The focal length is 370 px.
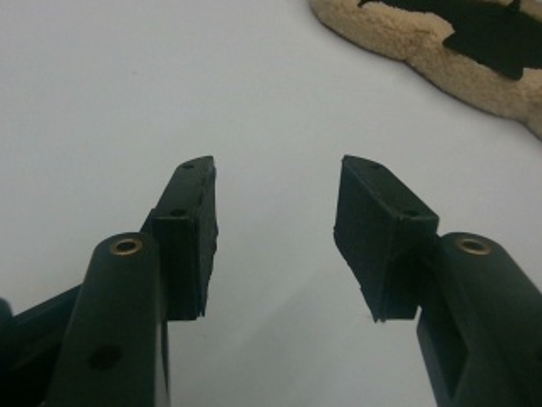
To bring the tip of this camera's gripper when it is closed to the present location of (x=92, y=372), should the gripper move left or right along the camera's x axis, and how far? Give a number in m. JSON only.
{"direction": "left", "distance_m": 0.024}

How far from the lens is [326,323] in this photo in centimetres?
15.6

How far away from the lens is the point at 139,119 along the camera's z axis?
204 mm

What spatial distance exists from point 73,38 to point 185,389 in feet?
0.748

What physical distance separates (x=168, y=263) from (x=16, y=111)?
0.566ft

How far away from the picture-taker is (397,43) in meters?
0.272

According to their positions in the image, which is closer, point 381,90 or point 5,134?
point 5,134

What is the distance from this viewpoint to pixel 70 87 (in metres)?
0.209

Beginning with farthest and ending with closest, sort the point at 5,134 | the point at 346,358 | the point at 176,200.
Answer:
the point at 5,134 > the point at 346,358 > the point at 176,200

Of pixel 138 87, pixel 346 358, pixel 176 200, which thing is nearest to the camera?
pixel 176 200

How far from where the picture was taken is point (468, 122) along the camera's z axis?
252 millimetres

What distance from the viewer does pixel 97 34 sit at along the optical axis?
242mm

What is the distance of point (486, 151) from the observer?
0.778ft

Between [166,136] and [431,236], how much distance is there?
157 millimetres

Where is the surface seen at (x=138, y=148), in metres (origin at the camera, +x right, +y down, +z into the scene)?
(-0.071, -0.029, 0.192)

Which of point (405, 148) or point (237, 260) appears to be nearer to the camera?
point (237, 260)

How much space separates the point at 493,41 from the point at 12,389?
334 mm

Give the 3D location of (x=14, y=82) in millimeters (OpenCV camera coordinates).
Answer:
(-149, -70, 205)

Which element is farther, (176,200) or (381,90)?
(381,90)

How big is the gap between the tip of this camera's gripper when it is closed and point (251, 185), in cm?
8.4

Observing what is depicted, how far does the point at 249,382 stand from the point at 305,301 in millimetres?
41

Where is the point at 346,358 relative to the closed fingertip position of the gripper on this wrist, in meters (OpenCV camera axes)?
(0.030, 0.067, 0.041)

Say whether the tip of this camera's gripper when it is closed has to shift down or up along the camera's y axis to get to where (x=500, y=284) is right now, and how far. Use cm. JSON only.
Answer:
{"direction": "down", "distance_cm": 1.9}

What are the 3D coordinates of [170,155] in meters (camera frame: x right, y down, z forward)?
(-0.054, -0.026, 0.193)

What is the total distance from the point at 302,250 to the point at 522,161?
163 mm

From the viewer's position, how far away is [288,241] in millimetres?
175

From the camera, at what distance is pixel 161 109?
211 mm
